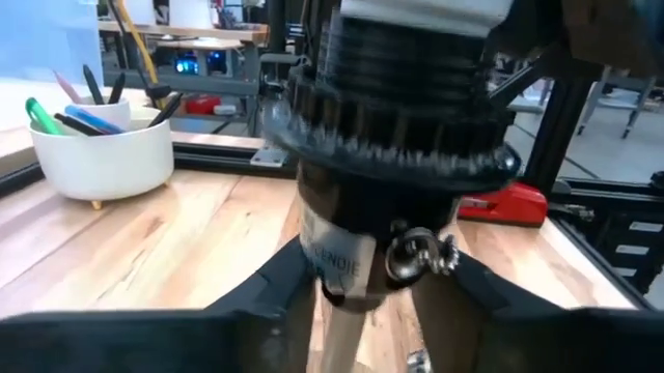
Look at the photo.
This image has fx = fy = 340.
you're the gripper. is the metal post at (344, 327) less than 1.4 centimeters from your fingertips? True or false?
false

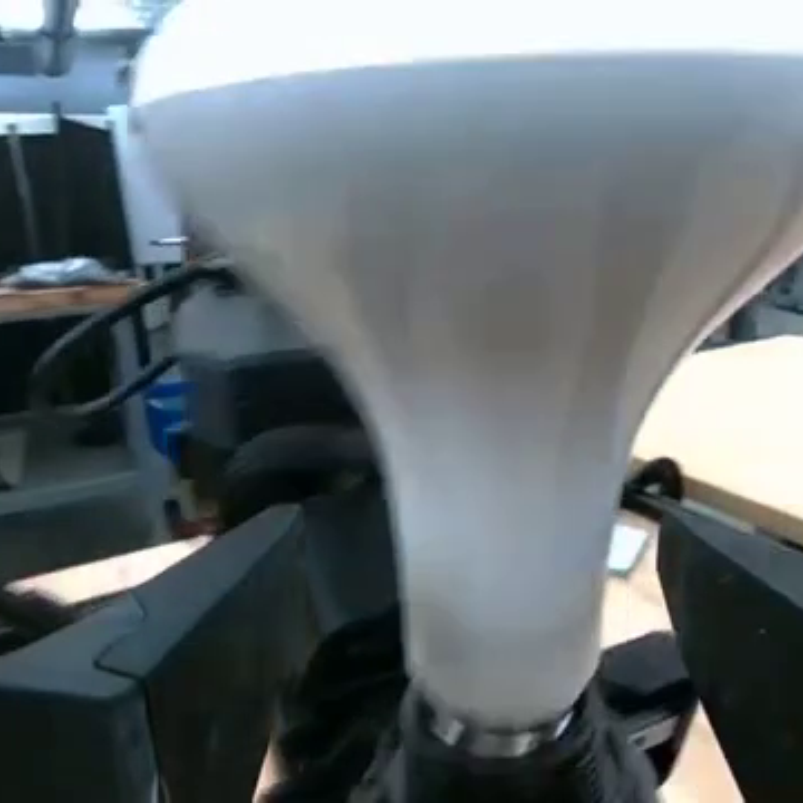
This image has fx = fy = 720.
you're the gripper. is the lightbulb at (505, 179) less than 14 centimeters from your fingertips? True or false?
true

